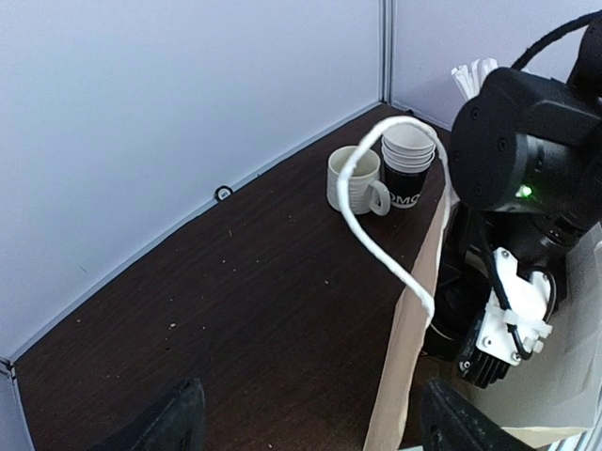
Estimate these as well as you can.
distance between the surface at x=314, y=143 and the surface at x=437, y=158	11 in
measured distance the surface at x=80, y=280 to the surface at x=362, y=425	22 in
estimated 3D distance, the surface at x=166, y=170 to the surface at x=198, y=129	4 in
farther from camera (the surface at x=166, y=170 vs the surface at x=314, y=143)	the surface at x=314, y=143
